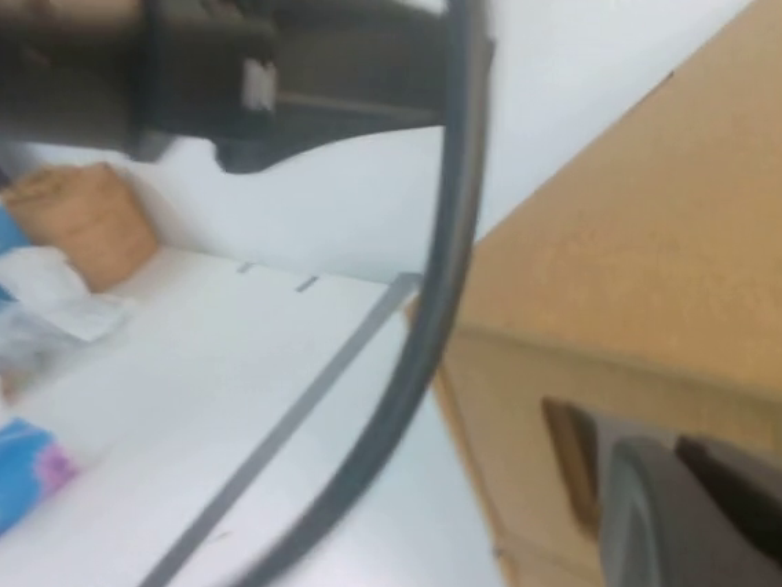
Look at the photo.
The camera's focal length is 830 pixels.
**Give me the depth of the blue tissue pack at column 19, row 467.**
85.5 centimetres

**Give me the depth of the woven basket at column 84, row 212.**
131.0 centimetres

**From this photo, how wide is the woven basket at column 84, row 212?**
15.5 centimetres

